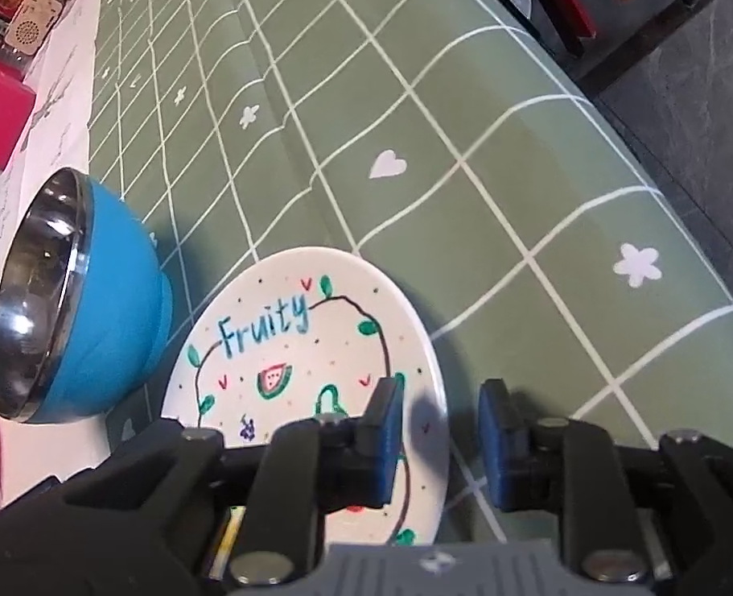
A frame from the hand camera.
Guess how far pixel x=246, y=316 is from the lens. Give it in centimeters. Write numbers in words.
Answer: Twenty-two centimetres
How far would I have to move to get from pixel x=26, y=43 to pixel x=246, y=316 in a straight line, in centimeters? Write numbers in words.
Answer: Ninety-five centimetres
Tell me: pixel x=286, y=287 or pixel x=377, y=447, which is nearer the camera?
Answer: Pixel x=377, y=447
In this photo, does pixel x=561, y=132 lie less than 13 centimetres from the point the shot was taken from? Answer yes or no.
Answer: No
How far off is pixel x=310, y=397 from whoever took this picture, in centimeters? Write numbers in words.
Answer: Nineteen centimetres
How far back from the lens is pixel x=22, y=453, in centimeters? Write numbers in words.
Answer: Forty-one centimetres
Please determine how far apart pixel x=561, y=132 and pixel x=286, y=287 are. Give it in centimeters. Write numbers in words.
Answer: Eleven centimetres
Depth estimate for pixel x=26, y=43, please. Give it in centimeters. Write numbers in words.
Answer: Eighty-five centimetres
